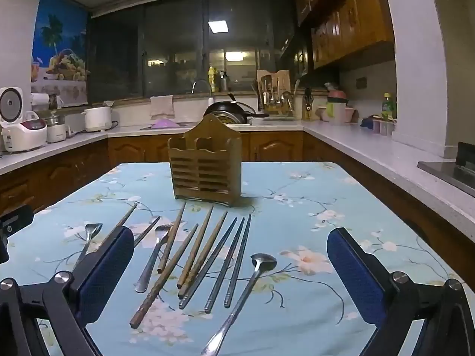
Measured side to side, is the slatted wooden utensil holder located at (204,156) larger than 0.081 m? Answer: Yes.
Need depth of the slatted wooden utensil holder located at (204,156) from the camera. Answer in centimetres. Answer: About 45.9 cm.
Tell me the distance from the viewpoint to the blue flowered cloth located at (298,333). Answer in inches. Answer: About 6.6 in.
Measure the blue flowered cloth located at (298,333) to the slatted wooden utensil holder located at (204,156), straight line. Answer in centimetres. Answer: About 35.6 cm.
